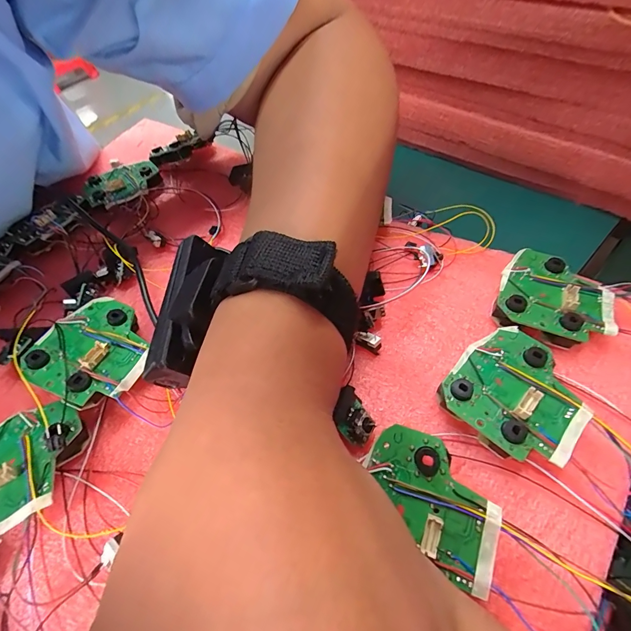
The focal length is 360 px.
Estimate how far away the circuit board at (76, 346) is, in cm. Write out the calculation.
Opposite edges: (28, 380), (137, 317)
Real size ≈ 6.2 cm
Apparent size = √((137 - 28)² + (380 - 317)²) = 126 px
Distance from the camera = focal length × real size / apparent size = 360 × 6.2 / 126 = 17.7 cm
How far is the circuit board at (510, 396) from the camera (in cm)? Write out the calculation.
Opposite edges: (461, 354), (573, 451)
Real size ≈ 6.6 cm
Apparent size = √((573 - 461)² + (451 - 354)²) = 148 px
Distance from the camera = focal length × real size / apparent size = 360 × 6.6 / 148 = 16.1 cm
